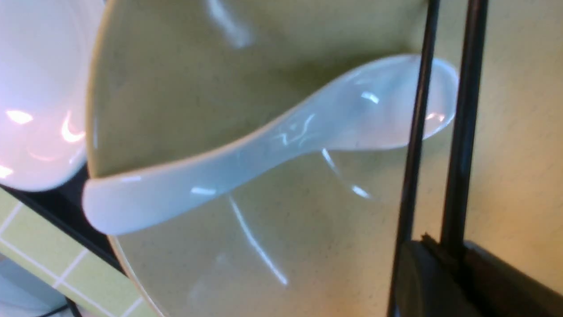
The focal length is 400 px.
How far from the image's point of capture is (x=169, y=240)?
17.8cm

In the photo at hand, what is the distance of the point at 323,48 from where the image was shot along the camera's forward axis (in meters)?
0.176

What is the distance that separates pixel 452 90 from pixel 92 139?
142 millimetres

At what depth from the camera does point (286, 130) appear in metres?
0.166

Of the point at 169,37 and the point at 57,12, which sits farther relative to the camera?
the point at 57,12

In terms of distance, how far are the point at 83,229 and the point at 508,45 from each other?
0.794 feet

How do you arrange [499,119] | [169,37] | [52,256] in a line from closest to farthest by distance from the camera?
[169,37]
[499,119]
[52,256]

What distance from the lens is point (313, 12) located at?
6.63 inches

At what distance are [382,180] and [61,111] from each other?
164mm

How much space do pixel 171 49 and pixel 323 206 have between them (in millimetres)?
104

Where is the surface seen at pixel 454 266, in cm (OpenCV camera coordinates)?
(4.0, 2.5, 9.3)

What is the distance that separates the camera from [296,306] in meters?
0.197

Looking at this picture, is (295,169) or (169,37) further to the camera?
(295,169)

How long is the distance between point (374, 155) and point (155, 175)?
0.104 metres

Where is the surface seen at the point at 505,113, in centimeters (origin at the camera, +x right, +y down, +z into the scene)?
(9.6, -1.9, 17.3)

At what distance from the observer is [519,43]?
16.1 centimetres

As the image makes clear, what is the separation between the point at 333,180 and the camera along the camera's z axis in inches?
7.93

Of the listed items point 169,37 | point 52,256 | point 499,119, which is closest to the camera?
point 169,37

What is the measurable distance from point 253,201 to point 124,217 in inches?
2.74

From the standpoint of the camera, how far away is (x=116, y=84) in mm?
139

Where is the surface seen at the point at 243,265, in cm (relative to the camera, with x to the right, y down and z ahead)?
(-1.8, 5.2, 19.5)

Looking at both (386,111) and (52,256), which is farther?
(52,256)

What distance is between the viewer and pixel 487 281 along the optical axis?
86 mm
